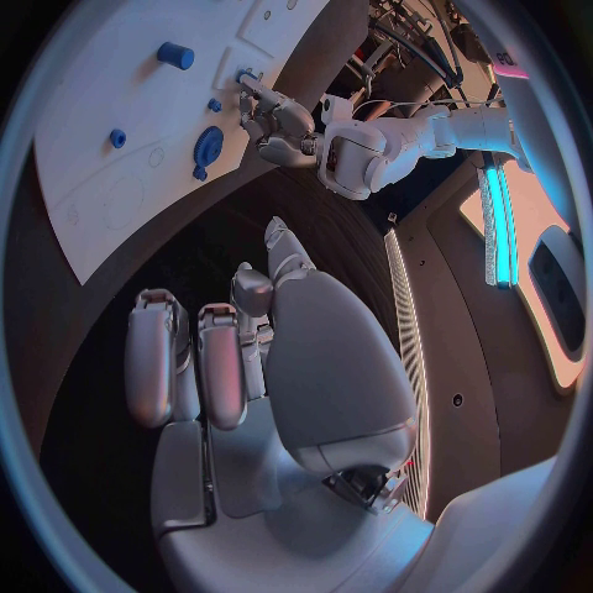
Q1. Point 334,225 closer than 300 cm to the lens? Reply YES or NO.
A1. YES

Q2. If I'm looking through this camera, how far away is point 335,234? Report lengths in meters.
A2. It's roughly 1.533 m from the lens.

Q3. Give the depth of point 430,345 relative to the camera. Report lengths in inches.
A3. Looks like 47.3 in.

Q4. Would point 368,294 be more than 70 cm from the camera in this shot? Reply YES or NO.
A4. YES

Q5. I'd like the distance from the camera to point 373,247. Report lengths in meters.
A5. I'd say 2.192 m.

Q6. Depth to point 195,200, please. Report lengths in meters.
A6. It's 0.310 m away.

